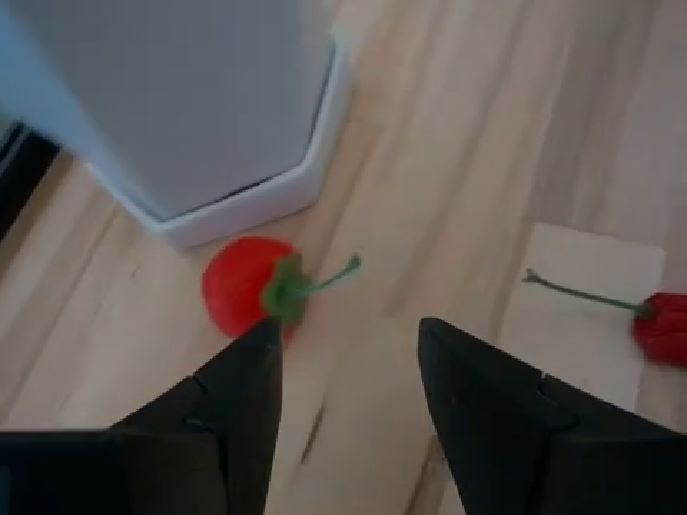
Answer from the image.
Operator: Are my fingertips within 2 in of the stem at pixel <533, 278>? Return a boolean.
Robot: False
